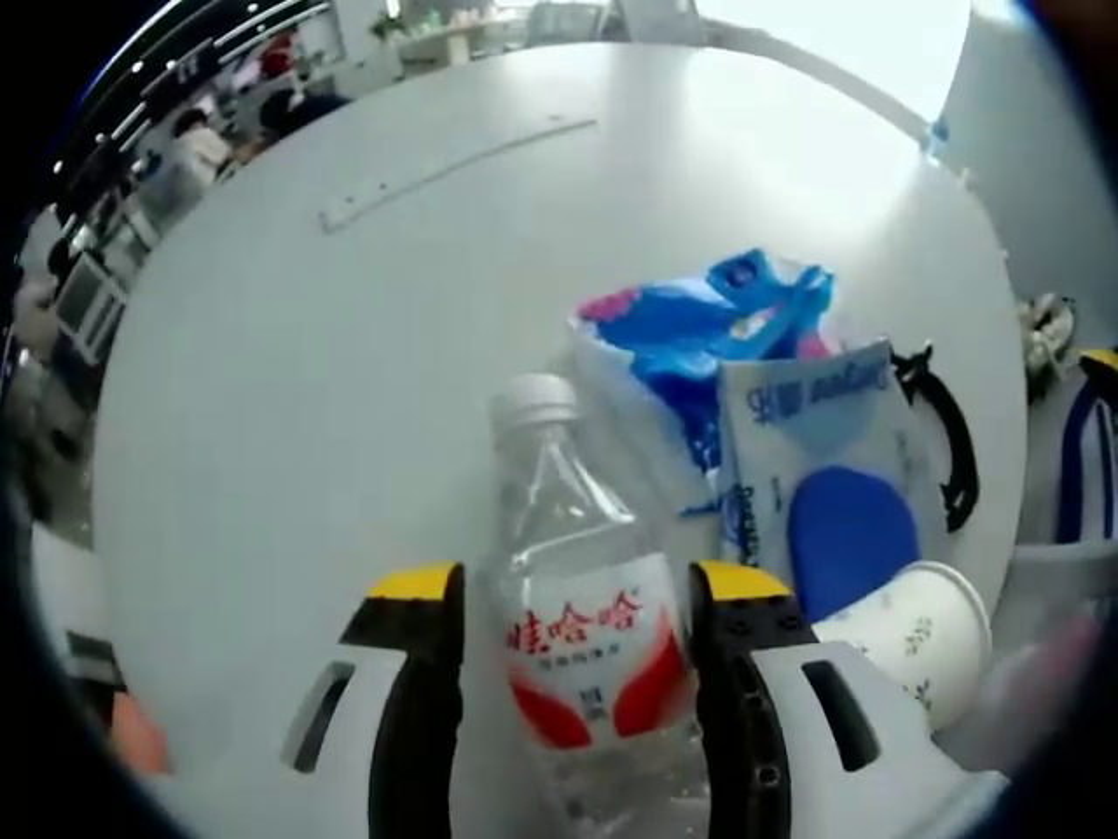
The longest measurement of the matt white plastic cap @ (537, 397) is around 2.8 cm.
